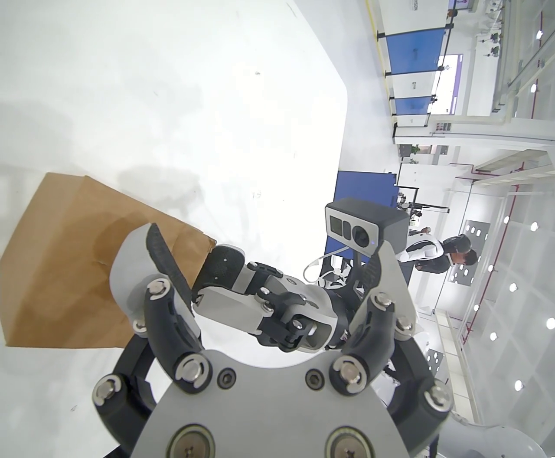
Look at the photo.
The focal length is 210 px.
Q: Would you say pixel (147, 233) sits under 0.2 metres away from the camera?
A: yes
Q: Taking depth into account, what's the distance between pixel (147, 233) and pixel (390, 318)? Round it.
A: 0.11 metres
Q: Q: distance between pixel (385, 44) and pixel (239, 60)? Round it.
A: 4.85 metres
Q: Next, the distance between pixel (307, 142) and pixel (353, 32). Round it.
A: 3.05 metres
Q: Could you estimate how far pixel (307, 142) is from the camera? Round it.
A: 0.44 metres
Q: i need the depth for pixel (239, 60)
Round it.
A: 0.25 metres
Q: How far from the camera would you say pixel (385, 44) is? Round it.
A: 3.37 metres
